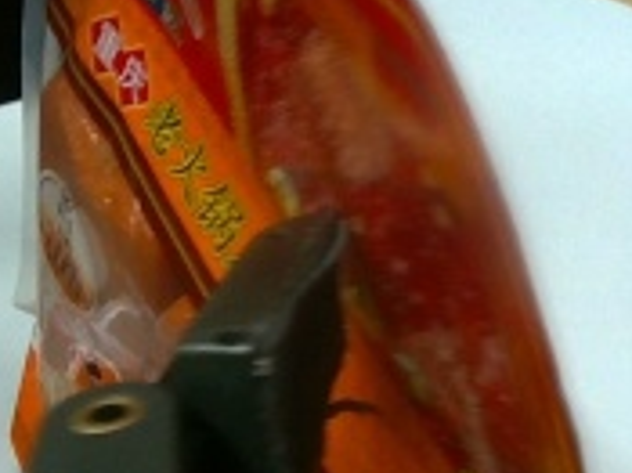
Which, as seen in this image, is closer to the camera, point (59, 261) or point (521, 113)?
point (59, 261)

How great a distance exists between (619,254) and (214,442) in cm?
32.3

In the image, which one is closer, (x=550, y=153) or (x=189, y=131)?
(x=189, y=131)

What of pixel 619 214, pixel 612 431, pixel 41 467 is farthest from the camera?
pixel 619 214

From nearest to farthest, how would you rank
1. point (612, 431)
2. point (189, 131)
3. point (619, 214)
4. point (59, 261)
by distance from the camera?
point (189, 131)
point (59, 261)
point (612, 431)
point (619, 214)

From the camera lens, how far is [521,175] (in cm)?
42.1

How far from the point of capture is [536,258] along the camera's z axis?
0.366m

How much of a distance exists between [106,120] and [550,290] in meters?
0.237

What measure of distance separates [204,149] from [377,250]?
0.143 feet

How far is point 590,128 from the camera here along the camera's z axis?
44.8cm

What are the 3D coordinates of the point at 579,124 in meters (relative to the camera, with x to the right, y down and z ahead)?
(0.158, -0.067, 0.452)

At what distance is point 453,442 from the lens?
0.123 m

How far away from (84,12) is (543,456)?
12.3 centimetres

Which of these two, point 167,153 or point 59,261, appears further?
point 59,261

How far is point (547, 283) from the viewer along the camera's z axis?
351 mm

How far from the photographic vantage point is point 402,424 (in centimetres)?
12.9

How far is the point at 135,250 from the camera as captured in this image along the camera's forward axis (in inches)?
6.75

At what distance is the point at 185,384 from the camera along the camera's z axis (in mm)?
72

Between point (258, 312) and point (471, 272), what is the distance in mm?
47

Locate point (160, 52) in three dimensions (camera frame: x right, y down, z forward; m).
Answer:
(-0.028, -0.034, 0.152)

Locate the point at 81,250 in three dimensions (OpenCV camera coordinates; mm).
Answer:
(-51, 3, 186)

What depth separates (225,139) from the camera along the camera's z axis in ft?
0.472

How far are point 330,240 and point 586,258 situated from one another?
294 millimetres
